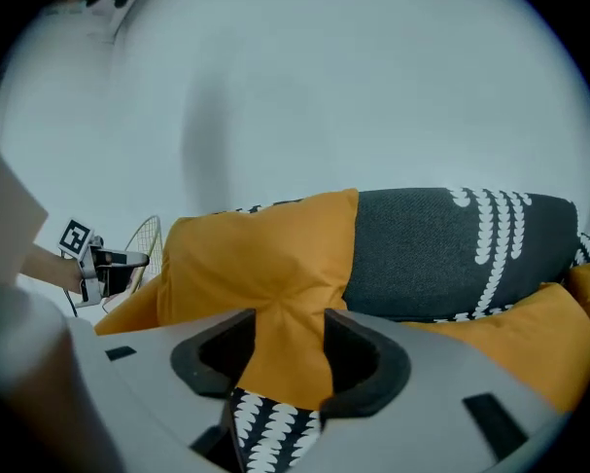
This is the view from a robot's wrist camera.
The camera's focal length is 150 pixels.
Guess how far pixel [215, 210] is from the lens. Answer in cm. 47.5 centimetres
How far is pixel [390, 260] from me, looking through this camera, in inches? 9.9 inches
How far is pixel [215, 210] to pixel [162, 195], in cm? 34.5 centimetres
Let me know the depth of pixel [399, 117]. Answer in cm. 21.1 centimetres
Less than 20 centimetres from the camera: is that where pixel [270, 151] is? no
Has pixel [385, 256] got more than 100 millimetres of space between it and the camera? yes
